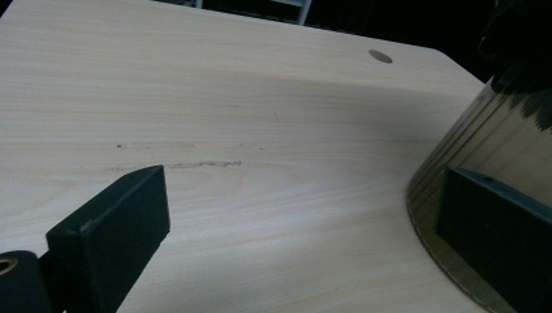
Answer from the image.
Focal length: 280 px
- Who is nearer to the camera, the spot at [103, 171] or the spot at [344, 71]?
= spot at [103, 171]
- What's the depth to the spot at [242, 56] (cm)?
= 39.6
- Find which of the spot at [443, 67] and the spot at [108, 221] lies farther from the camera.
= spot at [443, 67]
- how far away is the spot at [475, 260] from the camera in this shot
Use cm.
= 7.9
